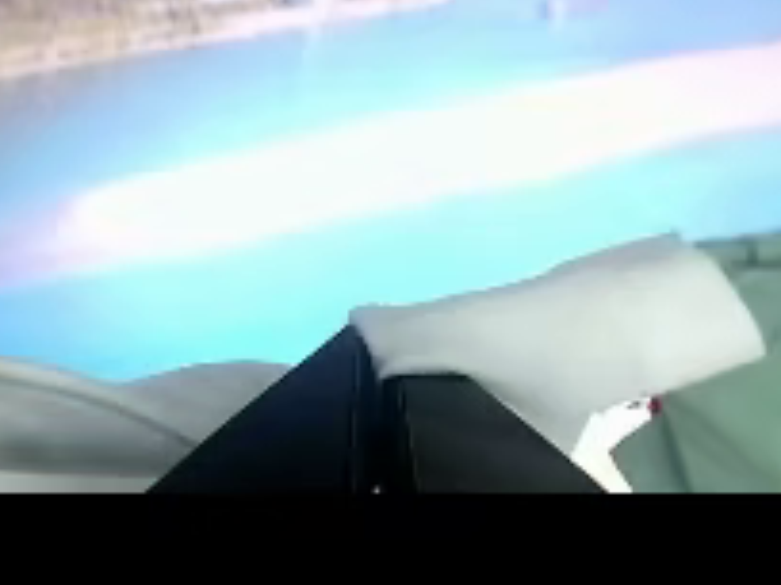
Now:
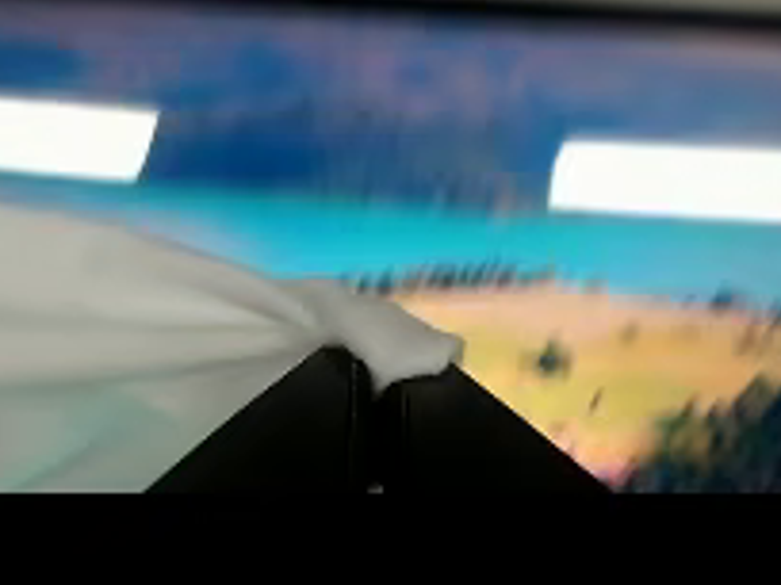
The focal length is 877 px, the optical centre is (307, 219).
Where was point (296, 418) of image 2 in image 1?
on the gripper
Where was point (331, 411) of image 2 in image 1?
on the gripper
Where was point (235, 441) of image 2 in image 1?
on the gripper
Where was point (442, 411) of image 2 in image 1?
on the gripper
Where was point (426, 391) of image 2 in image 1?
on the gripper
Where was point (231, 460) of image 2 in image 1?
on the gripper
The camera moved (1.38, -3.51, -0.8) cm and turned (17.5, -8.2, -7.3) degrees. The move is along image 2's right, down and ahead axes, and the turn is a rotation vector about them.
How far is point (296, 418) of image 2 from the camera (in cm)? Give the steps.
Match in image 1: it moves with the camera, so can't triangulate
Depth by eye ~ 11.8 cm
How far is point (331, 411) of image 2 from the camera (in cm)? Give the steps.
Match in image 1: it moves with the camera, so can't triangulate
Depth by eye ~ 12.1 cm
